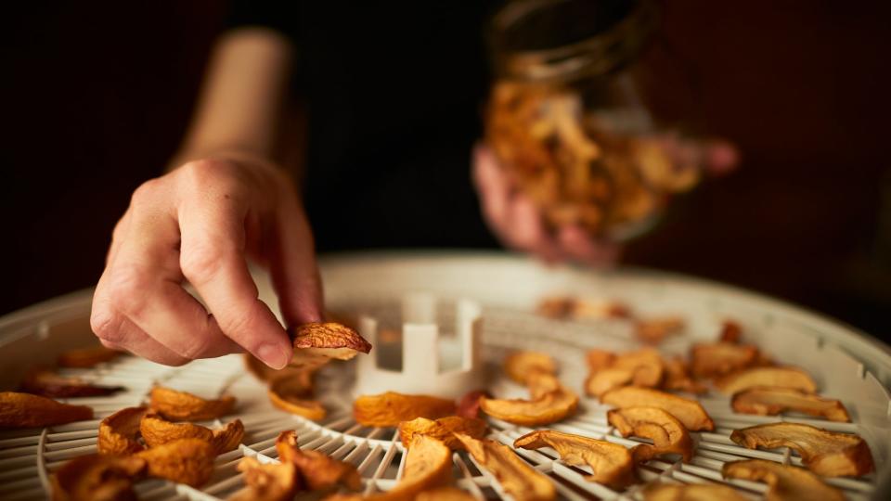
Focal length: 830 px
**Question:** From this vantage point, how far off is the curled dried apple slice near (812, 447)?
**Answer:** 32.5 cm

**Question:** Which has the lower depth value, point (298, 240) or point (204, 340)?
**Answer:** Point (204, 340)

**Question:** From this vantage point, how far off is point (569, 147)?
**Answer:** 46.9 cm

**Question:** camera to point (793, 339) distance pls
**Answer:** 43.2 cm

